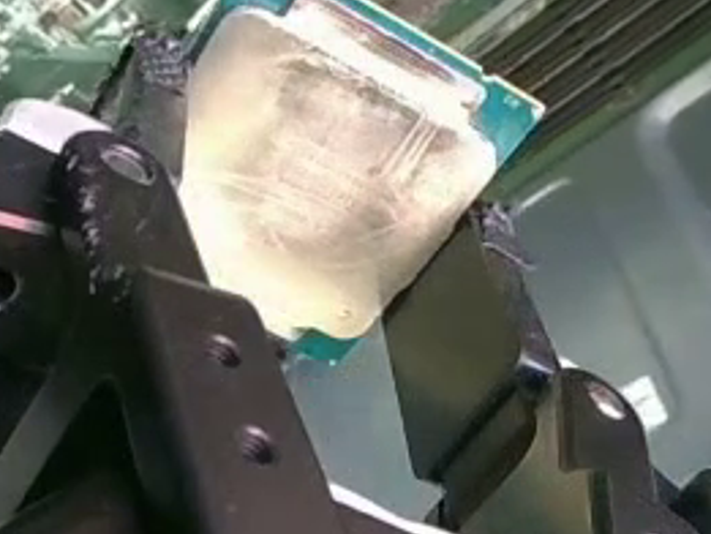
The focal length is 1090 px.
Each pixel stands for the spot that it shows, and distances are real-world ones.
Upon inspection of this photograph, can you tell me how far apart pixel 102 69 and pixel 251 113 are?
0.669 feet

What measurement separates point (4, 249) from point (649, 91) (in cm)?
27.8

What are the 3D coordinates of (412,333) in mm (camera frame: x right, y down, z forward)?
(8, 9, 152)

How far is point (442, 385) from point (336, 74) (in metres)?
0.042

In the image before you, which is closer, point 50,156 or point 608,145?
point 50,156

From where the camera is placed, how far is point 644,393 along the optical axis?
0.905 ft

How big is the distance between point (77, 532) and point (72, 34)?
273 millimetres

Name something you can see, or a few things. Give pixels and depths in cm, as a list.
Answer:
- cpu [339,143]: 14.2 cm

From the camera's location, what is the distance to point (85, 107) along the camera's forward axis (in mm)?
334

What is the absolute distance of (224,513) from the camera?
71mm

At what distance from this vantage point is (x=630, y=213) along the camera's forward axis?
32.2 cm

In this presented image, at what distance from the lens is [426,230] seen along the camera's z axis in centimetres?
15.1

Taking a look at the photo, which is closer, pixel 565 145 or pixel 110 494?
pixel 110 494

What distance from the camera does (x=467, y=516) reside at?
0.122 meters

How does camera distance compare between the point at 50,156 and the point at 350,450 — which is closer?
the point at 50,156

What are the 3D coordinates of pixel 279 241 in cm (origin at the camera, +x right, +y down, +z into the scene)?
(-1.1, -0.4, 15.0)

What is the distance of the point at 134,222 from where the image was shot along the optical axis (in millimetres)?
102

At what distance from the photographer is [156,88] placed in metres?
0.132
